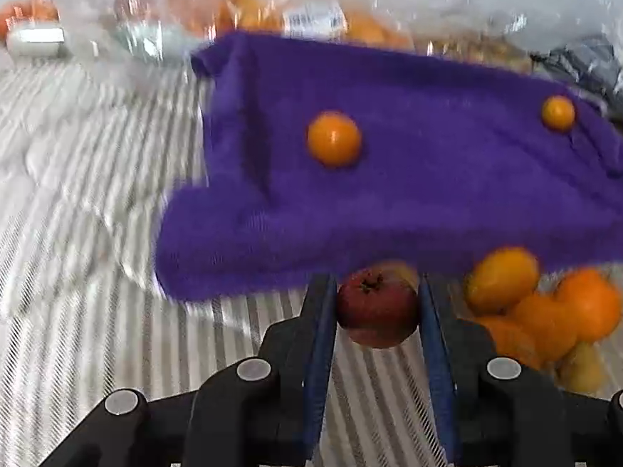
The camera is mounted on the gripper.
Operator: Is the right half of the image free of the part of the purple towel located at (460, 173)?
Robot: no
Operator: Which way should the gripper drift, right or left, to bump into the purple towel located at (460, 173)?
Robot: right
